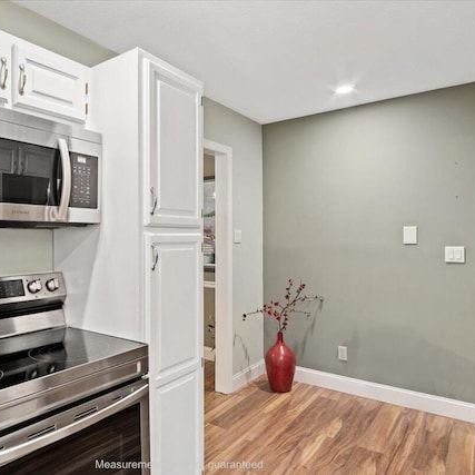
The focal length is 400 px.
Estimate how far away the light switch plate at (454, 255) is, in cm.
291.0
